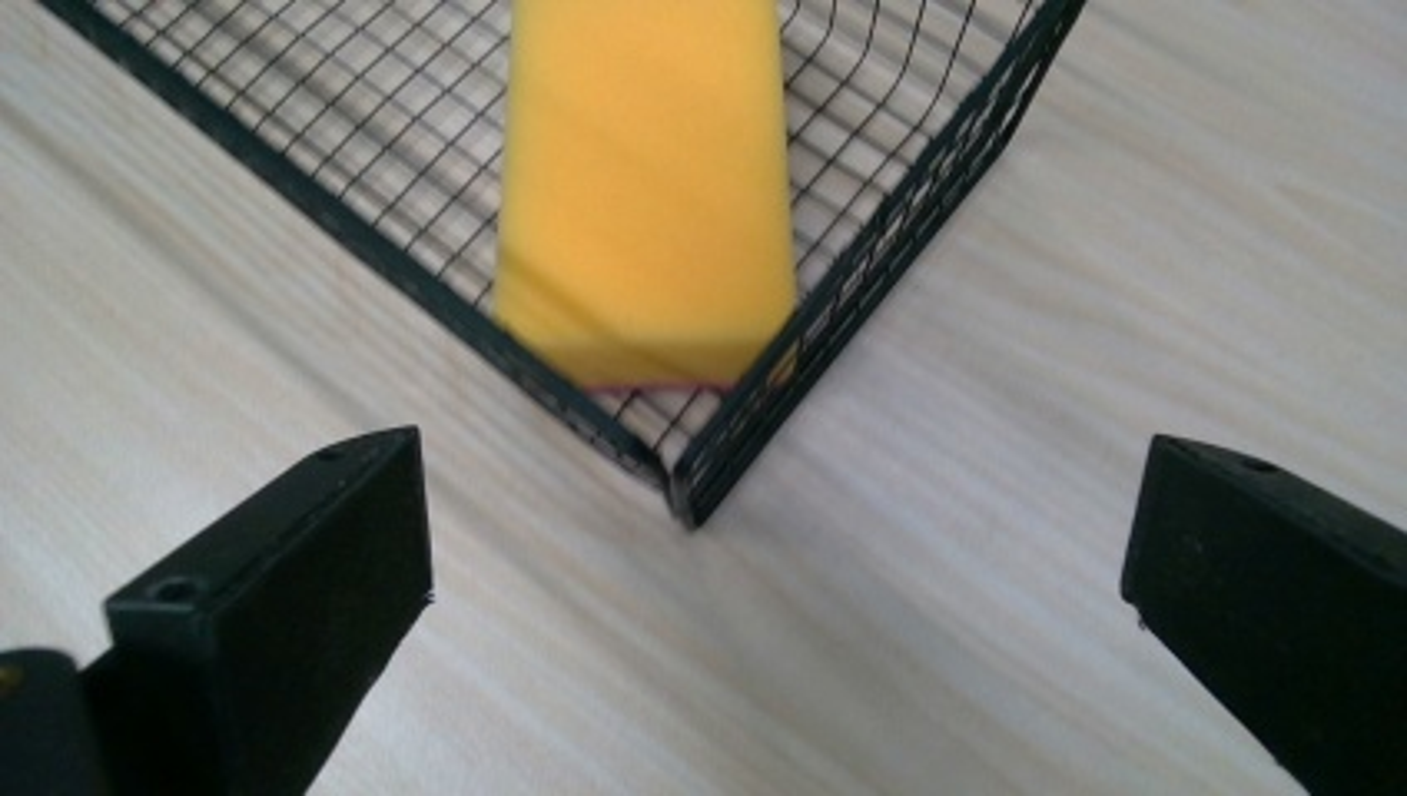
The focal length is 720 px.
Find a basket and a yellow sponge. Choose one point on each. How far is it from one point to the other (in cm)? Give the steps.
Basket: pixel (343, 91), depth ≈ 22.0 cm
Yellow sponge: pixel (648, 283), depth ≈ 16.1 cm
Offset in the image plane ≈ 12.0 cm
Depth offset = 22.0 - 16.1 = 5.9 cm
Straight-line distance = √(offset in the image plane² + depth offset²) = √(12.0² + 5.9²) = 13.4 cm
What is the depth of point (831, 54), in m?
0.222
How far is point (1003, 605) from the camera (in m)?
0.173
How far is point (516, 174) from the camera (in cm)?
17.1
